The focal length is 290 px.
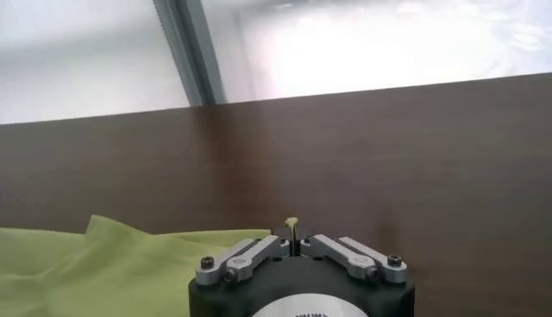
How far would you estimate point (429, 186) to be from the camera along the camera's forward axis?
1.200 ft

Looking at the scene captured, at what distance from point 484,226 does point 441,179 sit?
0.269 feet

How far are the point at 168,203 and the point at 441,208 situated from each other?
36.4 centimetres

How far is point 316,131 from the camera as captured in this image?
1.695 feet

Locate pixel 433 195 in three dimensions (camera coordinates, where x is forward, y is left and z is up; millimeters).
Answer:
(351, -193, -40)

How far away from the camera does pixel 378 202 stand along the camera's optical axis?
14.07 inches

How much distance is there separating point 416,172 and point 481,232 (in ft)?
0.367

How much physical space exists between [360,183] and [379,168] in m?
0.044

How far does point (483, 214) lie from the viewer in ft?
1.041

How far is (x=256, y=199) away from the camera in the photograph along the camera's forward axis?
396 millimetres

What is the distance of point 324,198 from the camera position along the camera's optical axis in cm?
37.7

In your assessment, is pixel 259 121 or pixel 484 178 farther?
pixel 259 121

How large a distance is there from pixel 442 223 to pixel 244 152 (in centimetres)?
31.4

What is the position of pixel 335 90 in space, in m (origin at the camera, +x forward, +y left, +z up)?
(0.674, -0.135, 0.175)

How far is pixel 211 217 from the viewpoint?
38.2 centimetres

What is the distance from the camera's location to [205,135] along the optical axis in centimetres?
56.8

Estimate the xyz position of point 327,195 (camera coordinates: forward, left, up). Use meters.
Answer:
(0.380, -0.066, -0.043)

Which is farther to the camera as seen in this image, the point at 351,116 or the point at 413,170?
the point at 351,116

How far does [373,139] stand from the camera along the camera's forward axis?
18.47 inches

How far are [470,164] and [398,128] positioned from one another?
129 mm
